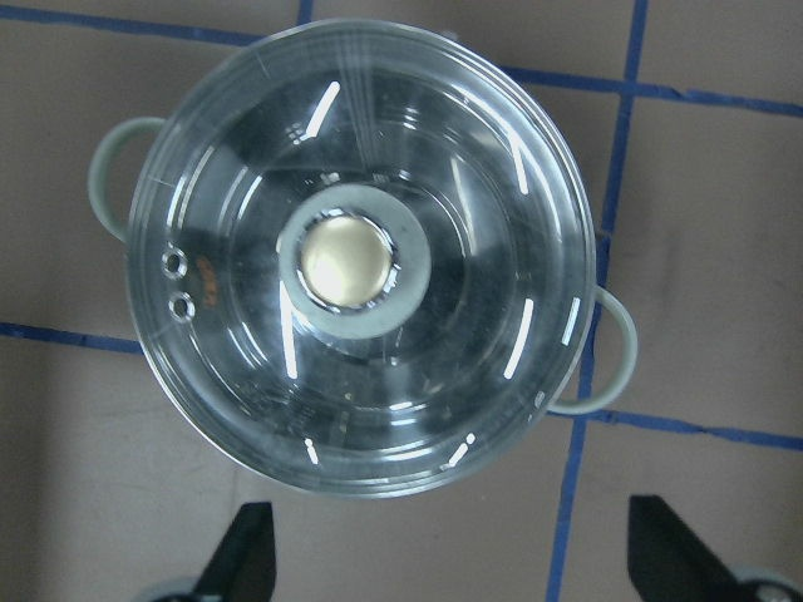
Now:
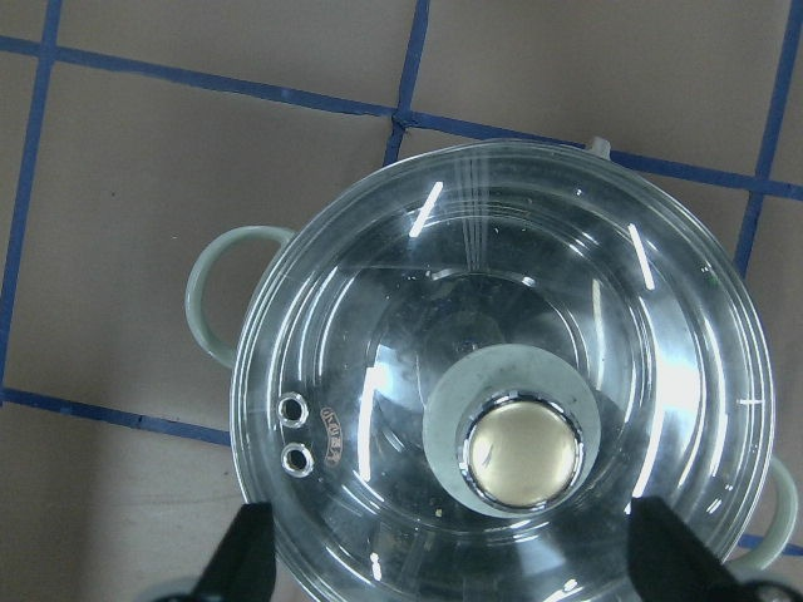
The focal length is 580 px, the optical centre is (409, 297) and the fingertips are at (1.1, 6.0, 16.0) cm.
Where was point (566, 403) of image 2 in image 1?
[395, 230]
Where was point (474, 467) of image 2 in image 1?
[305, 271]
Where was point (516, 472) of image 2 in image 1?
[339, 275]
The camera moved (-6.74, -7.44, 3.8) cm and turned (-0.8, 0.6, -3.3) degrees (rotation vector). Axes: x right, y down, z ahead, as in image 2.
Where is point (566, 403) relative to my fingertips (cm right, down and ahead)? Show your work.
Match in image 1: (395, 230)
Lens distortion: small
Without the rotation = (395, 230) rotated by (0.8, -0.6, 3.3) degrees = (393, 221)
Parallax in y = 221 - 403 = -182 px
Pixels from centre = 221 - 297 = -76 px
Depth = (focal length × move down - pixels from centre × move ahead) / parallax = (580 × (-7.44) - (-76) × 3.8) / (-182) = (-4315.2 - (-288.8)) / (-182) = -4026.4 / (-182) = 22.1 cm
Right of the camera = (x - centre x) × depth / focal length = (566 - 409) × 22.1 / 580 = 6.0 cm
Down from the camera = (y - centre y) × depth / focal length = (403 - 297) × 22.1 / 580 = 4.0 cm
Offset = (right, down, depth) - fingertips = (6.0, 4.0, 22.1) - (1.1, 6.0, 16.0) = (4.9, -2.0, 6.1) cm
Is that point where the fingertips would close? no
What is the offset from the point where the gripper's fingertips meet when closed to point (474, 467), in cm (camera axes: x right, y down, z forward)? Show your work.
Match in image 1: (305, 271)
Lens distortion: small
Without the rotation = (305, 271) rotated by (0.8, -0.6, 3.3) degrees = (301, 257)
Parallax in y = 257 - 467 = -210 px
Pixels from centre = 257 - 297 = -40 px
Depth = (focal length × move down - pixels from centre × move ahead) / parallax = (580 × (-7.44) - (-40) × 3.8) / (-210) = (-4315.2 - (-152)) / (-210) = -4163.2 / (-210) = 19.8 cm
Right of the camera = (x - centre x) × depth / focal length = (474 - 409) × 19.8 / 580 = 2.2 cm
Down from the camera = (y - centre y) × depth / focal length = (467 - 297) × 19.8 / 580 = 5.8 cm
Offset = (right, down, depth) - fingertips = (2.2, 5.8, 19.8) - (1.1, 6.0, 16.0) = (1.1, -0.2, 3.8) cm
Is that point where the fingertips would close? no
